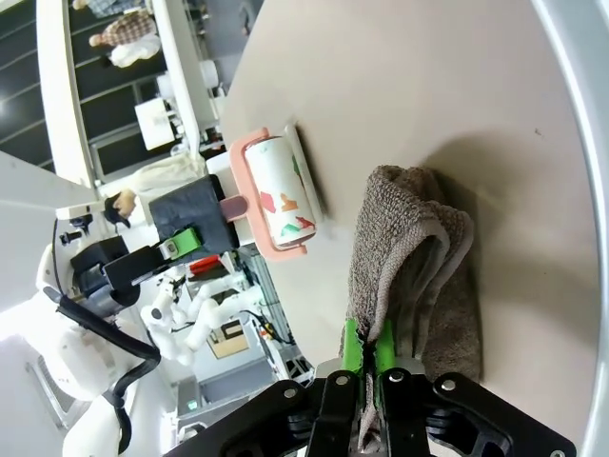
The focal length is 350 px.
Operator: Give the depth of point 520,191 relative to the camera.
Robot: 12.9 cm
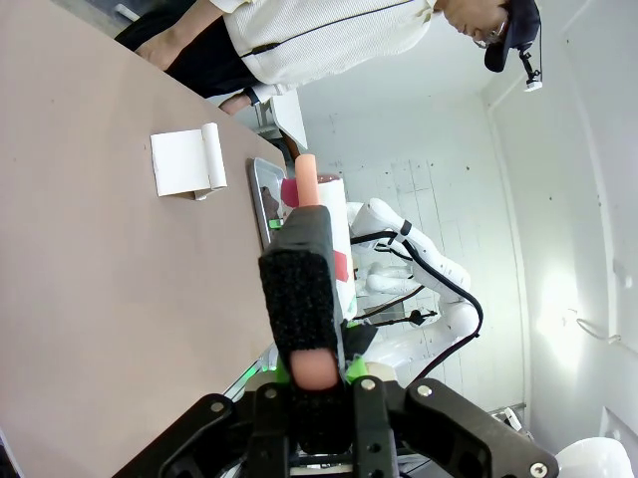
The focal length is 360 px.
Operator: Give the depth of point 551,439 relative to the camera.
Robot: 304.9 cm
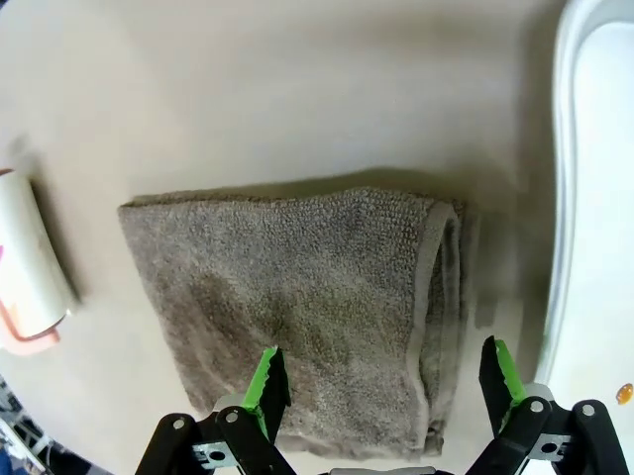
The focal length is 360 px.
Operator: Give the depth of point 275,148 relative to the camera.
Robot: 13.7 cm
